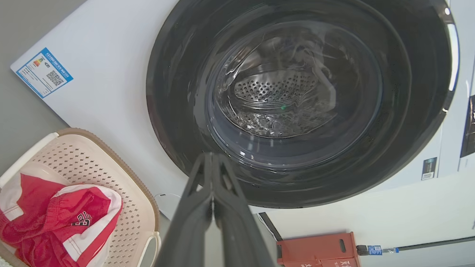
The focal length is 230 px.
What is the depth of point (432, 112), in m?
0.34
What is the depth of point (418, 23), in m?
0.28
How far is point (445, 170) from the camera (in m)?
0.44
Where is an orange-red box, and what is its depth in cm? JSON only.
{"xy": [318, 258], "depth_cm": 127.7}
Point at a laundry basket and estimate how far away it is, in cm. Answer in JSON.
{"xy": [71, 153], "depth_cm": 43.2}
